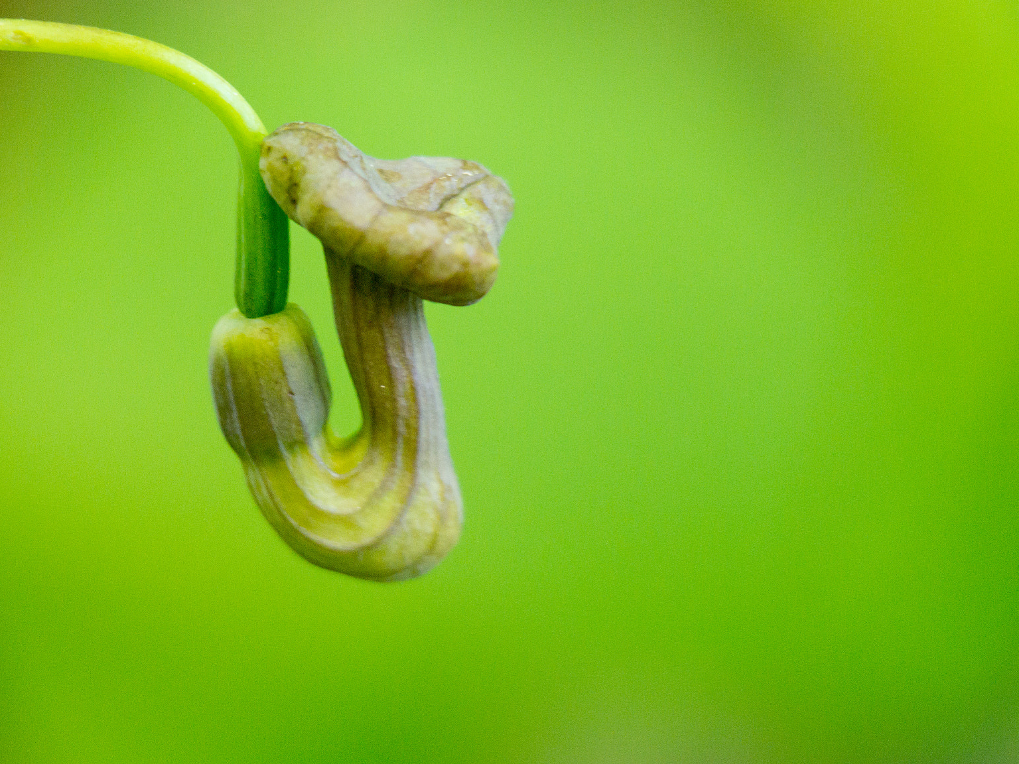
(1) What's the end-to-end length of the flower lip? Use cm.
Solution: 1.7 cm
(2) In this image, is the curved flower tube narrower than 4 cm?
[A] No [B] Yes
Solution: B
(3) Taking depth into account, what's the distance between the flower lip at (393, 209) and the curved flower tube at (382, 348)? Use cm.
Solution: 1.4 cm
